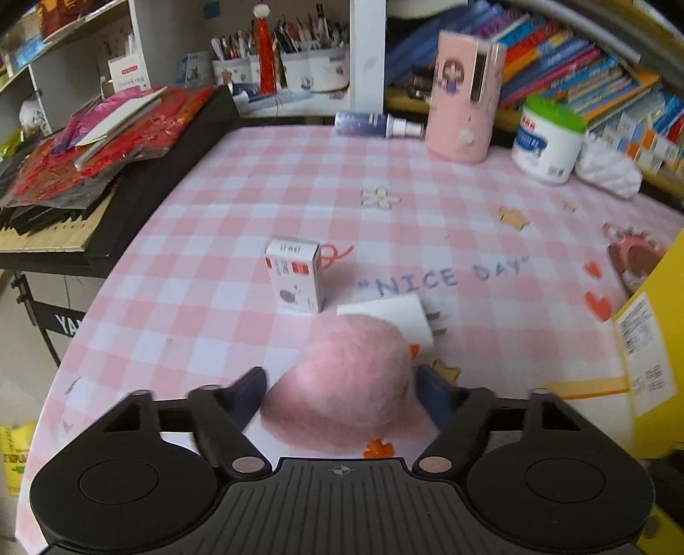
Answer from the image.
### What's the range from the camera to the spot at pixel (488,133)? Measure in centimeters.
34 centimeters

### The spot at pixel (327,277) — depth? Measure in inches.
10 inches

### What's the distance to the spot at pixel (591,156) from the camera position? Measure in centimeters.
32 centimeters

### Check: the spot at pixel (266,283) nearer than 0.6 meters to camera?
yes

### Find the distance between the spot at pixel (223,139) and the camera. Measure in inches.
16 inches

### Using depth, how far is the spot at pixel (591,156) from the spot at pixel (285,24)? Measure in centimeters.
61 centimeters

